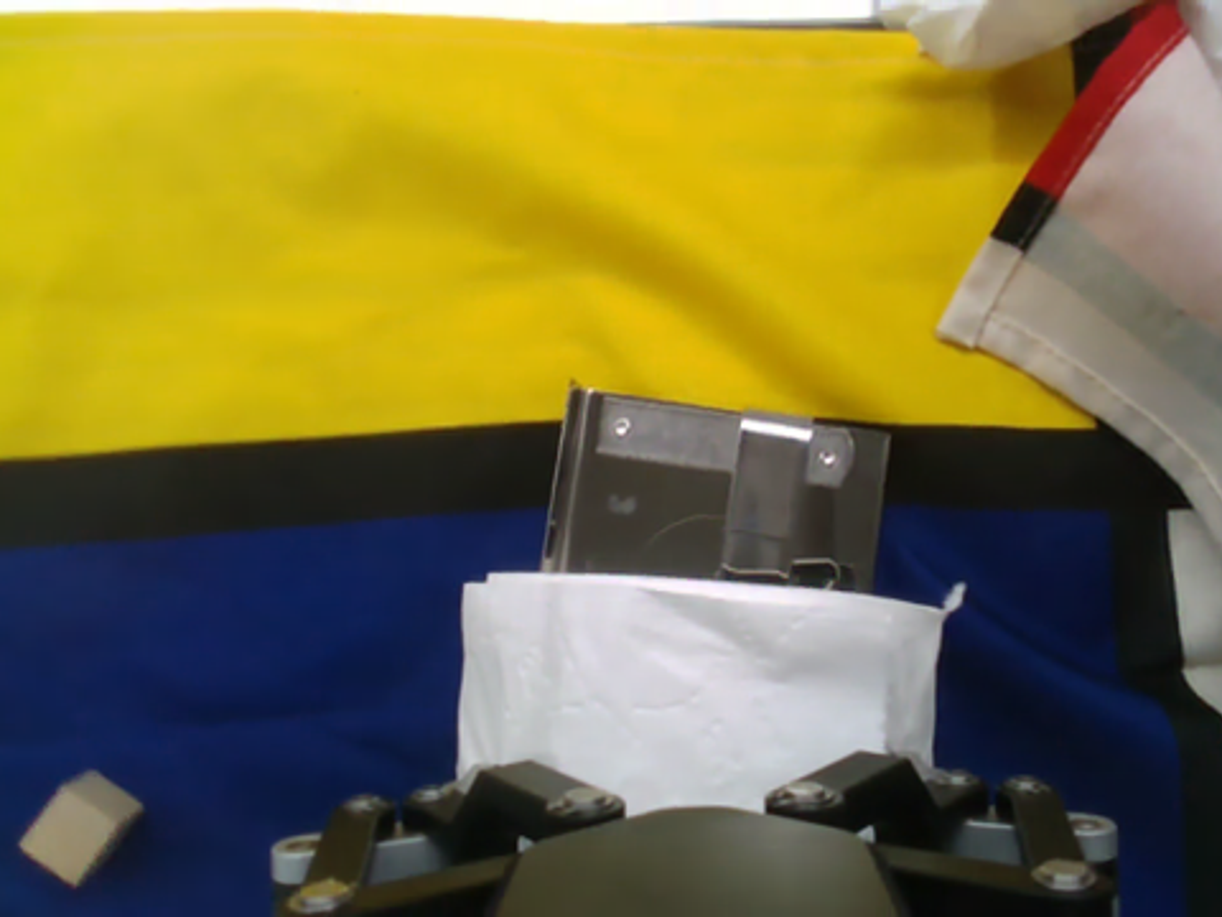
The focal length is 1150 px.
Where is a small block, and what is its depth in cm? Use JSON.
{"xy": [87, 816], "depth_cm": 31.6}
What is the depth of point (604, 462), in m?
0.351
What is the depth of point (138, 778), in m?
0.336
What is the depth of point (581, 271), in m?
0.362
